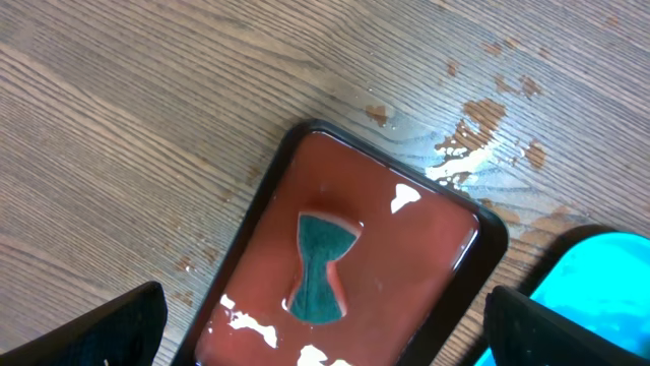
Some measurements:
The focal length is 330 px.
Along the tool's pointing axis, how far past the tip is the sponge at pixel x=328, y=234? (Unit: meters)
Estimated 0.148 meters.

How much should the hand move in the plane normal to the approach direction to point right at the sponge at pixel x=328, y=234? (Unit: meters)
It's 0.002 meters to the right and 0.080 meters down.

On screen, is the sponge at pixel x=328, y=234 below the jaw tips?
Nope.

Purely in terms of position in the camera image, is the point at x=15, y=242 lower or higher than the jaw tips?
The point at x=15, y=242 is higher in the camera image.

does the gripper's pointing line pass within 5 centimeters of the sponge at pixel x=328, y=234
Nope

